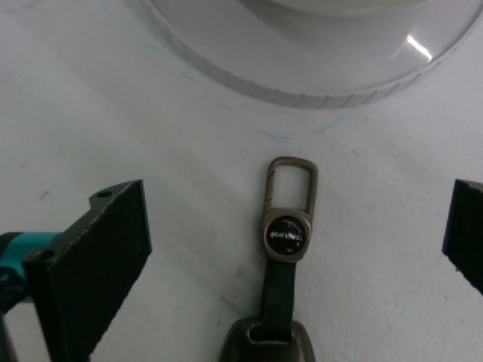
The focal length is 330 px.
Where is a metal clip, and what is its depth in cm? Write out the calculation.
Pixel: (286, 222)
Endpoints: (282, 261), (295, 157)
Size in pixels = sqrt((295 - 282)^2 + (261 - 157)^2) = 105 px
Actual size: about 4.3 cm
Depth = focal length * actual size / size in pixels = 330 * 4.3 / 105 = 13.5 cm
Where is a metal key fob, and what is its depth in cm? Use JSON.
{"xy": [266, 338], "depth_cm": 12.3}
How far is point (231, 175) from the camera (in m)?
0.14
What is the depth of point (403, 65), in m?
0.14
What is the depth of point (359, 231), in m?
0.14
